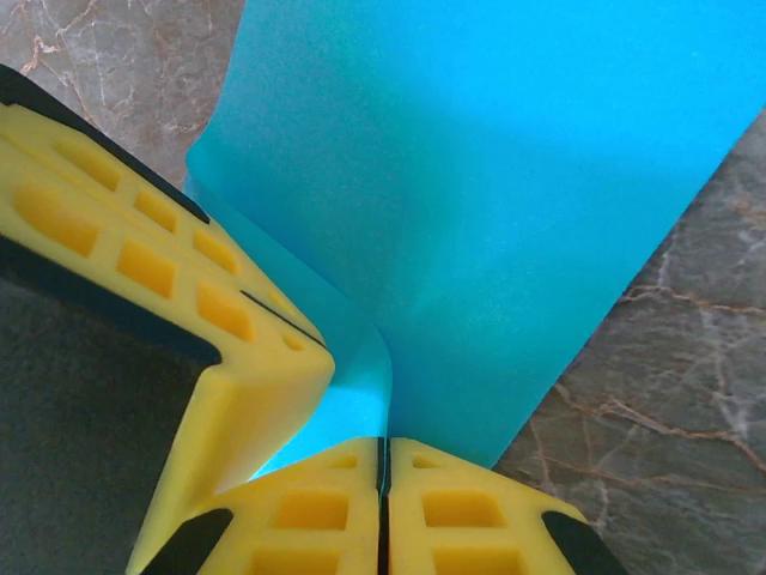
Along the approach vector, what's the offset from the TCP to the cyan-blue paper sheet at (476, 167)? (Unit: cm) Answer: Approximately 1.1 cm.
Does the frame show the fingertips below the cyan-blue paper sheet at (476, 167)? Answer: Yes.
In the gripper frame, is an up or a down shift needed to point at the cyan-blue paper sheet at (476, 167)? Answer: Up.
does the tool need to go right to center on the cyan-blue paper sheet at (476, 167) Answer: yes
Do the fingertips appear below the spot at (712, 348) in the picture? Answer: Yes.
